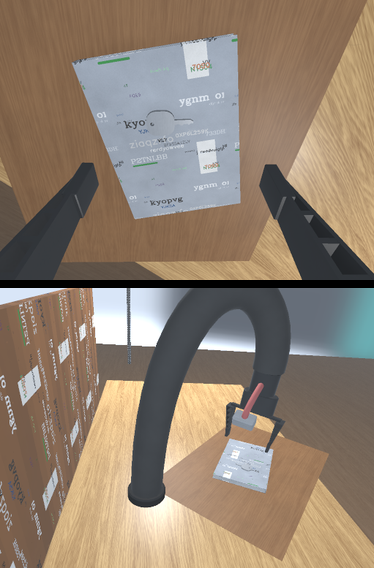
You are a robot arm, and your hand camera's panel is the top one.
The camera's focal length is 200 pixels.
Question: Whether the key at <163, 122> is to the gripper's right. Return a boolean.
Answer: False

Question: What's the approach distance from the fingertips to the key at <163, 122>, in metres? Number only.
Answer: 0.076

